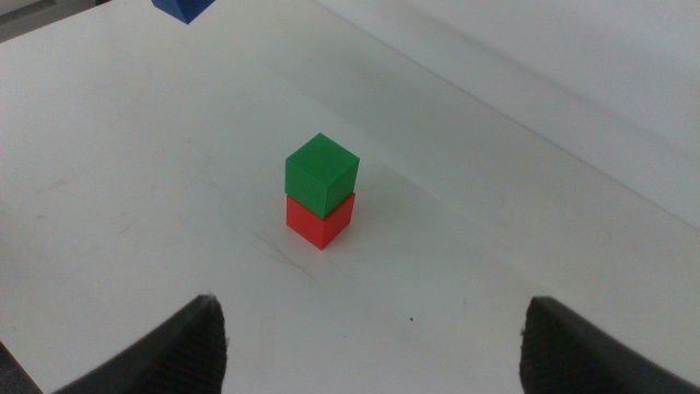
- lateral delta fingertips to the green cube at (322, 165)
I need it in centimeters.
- Left 3.4 centimeters
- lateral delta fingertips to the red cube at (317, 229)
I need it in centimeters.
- Left 4.2 centimeters
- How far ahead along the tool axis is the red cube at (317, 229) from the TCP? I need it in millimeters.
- Roughly 367 millimeters
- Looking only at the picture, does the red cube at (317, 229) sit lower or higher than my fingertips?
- Higher
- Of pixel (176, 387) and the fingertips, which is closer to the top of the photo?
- The fingertips
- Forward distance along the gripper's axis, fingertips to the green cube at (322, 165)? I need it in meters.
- Roughly 0.339 meters
